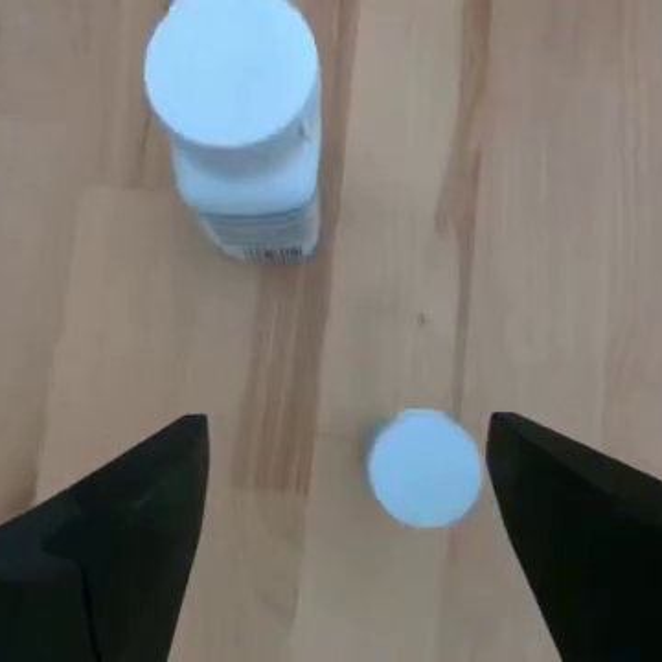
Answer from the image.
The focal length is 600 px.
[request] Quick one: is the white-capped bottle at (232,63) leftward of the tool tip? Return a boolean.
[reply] True
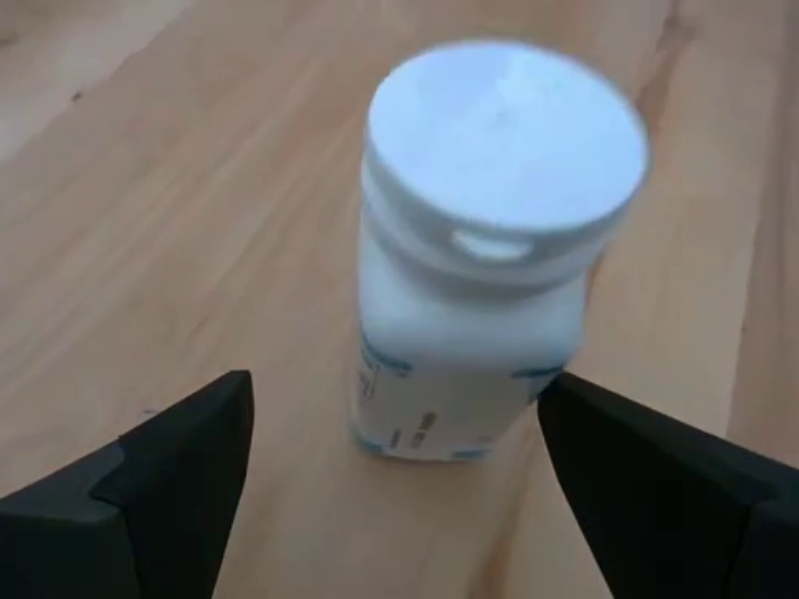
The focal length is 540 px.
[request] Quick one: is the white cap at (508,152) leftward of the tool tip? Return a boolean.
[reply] False
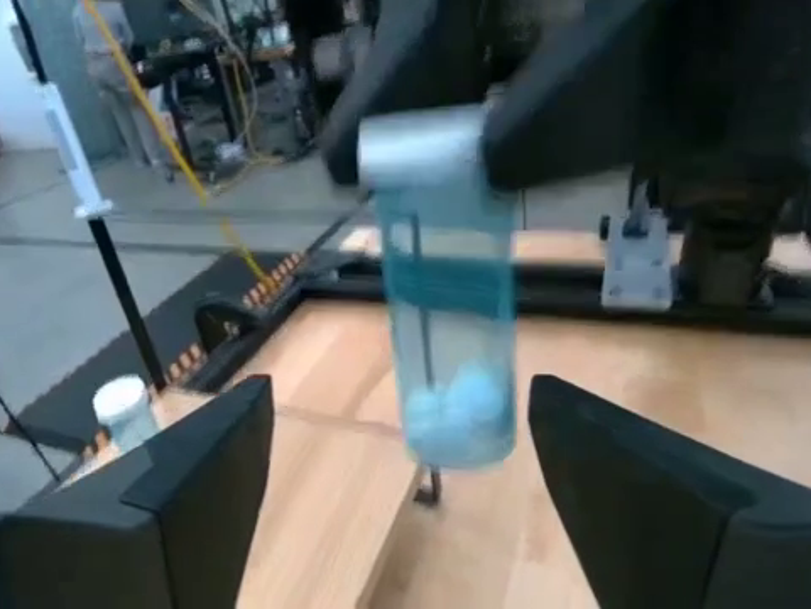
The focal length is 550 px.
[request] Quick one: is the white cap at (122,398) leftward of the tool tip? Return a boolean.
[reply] True
